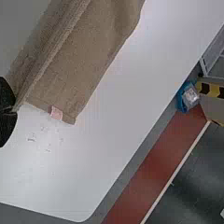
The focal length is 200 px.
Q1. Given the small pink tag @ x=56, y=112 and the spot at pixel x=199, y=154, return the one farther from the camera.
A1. The spot at pixel x=199, y=154.

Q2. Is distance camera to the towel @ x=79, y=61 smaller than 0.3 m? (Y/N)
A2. N.

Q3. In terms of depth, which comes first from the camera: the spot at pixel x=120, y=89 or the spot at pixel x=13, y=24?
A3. The spot at pixel x=13, y=24.

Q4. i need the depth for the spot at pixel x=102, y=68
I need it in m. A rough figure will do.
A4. 0.42 m.

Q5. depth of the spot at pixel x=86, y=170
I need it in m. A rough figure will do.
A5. 0.51 m.

